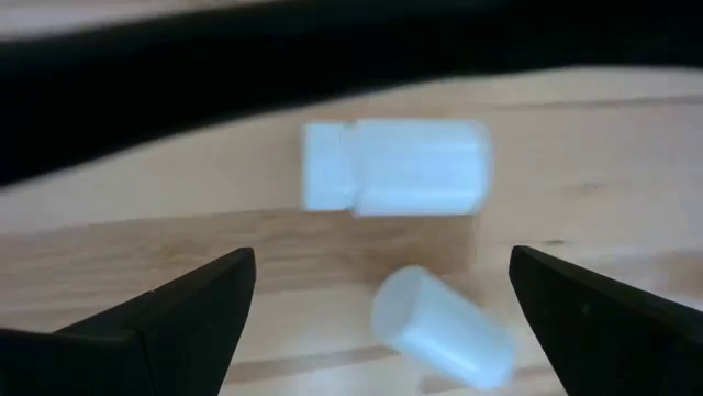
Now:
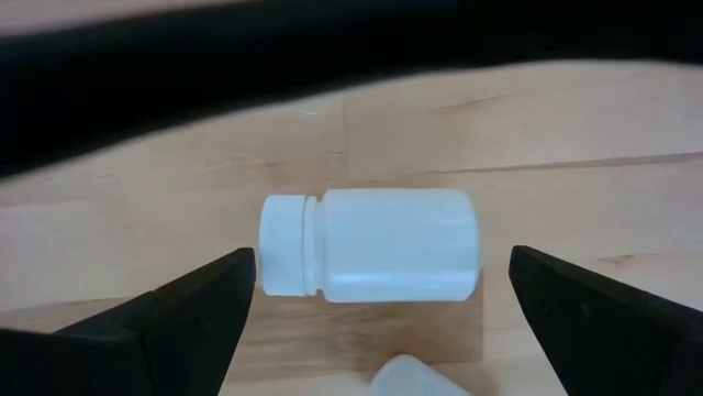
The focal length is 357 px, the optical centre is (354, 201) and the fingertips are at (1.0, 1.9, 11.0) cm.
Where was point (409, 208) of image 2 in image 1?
[429, 135]
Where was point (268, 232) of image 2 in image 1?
[310, 155]
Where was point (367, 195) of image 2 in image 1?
[393, 124]
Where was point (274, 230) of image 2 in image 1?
[315, 153]
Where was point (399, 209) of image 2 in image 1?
[421, 136]
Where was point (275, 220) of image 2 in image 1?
[315, 144]
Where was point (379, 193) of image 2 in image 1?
[403, 122]
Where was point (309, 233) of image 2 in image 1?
[345, 155]
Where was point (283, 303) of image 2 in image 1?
[306, 223]
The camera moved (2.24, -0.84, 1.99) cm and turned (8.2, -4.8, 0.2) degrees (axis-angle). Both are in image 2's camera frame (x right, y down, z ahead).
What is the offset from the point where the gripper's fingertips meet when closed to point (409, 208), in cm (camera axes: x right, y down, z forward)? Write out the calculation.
In image 1: (429, 135)
Lens distortion: small
With the camera's turn undone = (429, 135) rotated by (-8.2, 4.8, -0.2) degrees = (459, 186)
Disparity in x = 459 − 409 = 50 px
Pixels from centre = 459 − 354 = 105 px
Depth = (focal length × move right − pixels from centre × move ahead) ÷ disparity = (357 × 2.24 − 105 × 1.99) ÷ 50 = (799.68 − 208.95) ÷ 50 = 590.73 ÷ 50 = 11.8 cm
Right of the camera = (x − centre x) × depth ÷ focal length = (409 − 354) × 11.8 ÷ 357 = 1.8 cm
Down from the camera = (y − centre y) × depth ÷ focal length = (208 − 201) × 11.8 ÷ 357 = 0.2 cm
Offset = (right, down, depth) − fingertips = (1.8, 0.2, 11.8) − (1.0, 1.9, 11.0) = (0.8, -1.7, 0.8) cm
Would the fingertips close on that exact spot? maybe
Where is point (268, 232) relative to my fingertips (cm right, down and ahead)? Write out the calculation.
In image 1: (310, 155)
Lens distortion: small
With the camera's turn undone = (310, 155) rotated by (-8.2, 4.8, -0.2) degrees = (340, 207)
Disparity in x = 340 − 268 = 72 px
Pixels from centre = 340 − 354 = -14 px
Depth = (focal length × move right − pixels from centre × move ahead) ÷ disparity = (357 × 2.24 − (-14) × 1.99) ÷ 72 = (799.68 − (-27.86)) ÷ 72 = 827.54 ÷ 72 = 11.5 cm
Right of the camera = (x − centre x) × depth ÷ focal length = (268 − 354) × 11.5 ÷ 357 = -2.8 cm
Down from the camera = (y − centre y) × depth ÷ focal length = (232 − 201) × 11.5 ÷ 357 = 1.0 cm
Offset = (right, down, depth) − fingertips = (-2.8, 1.0, 11.5) − (1.0, 1.9, 11.0) = (-3.8, -0.9, 0.5) cm
Would the fingertips close on that exact spot? maybe
